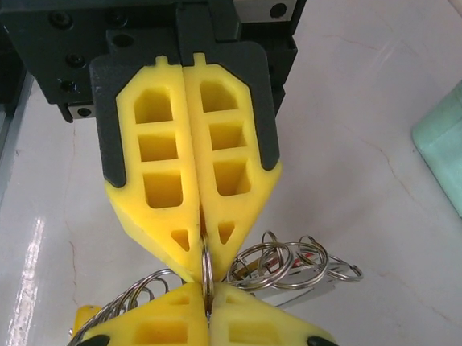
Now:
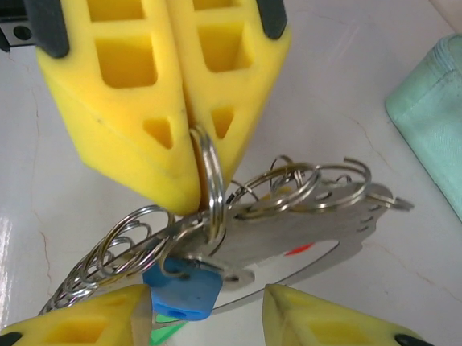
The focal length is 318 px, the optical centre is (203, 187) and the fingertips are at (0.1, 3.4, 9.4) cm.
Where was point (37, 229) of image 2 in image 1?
[67, 239]
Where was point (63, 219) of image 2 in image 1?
[91, 231]
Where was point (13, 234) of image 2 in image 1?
[46, 242]
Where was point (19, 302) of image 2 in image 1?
[48, 305]
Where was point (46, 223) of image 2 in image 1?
[75, 234]
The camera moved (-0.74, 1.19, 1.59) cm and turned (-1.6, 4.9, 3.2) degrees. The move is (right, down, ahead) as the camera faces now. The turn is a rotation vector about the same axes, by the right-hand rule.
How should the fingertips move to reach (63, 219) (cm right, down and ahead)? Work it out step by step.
In image 1: (91, 231)
Lens distortion: small, but the shift is too small to rely on once the turn is undone
Estimated depth ≈ 25.5 cm
Right of the camera = (x - centre x) * depth / focal length = (63 - 203) * 25.5 / 318 = -11.2 cm
Down from the camera = (y - centre y) * depth / focal length = (219 - 187) * 25.5 / 318 = 2.6 cm
From the fingertips = (right, down, depth) - fingertips = (-11.2, 2.6, 25.5) - (0.1, 3.4, 9.4) = (-11.3, -0.8, 16.1) cm
Between the fingers? no
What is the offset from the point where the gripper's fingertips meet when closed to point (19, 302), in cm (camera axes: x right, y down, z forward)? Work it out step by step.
In image 1: (48, 305)
Lens distortion: small
Without the rotation = (48, 305) rotated by (1.6, -4.9, -3.2) degrees = (22, 310)
Shift in y = 310 - 302 = 8 px, too small to triangulate
Estimated depth ≈ 22.0 cm
Right of the camera ≈ -12.9 cm
Down from the camera ≈ 8.1 cm
From the fingertips = (right, down, depth) - fingertips = (-12.9, 8.1, 22.0) - (0.1, 3.4, 9.4) = (-13.0, 4.7, 12.6) cm
Between the fingers? no
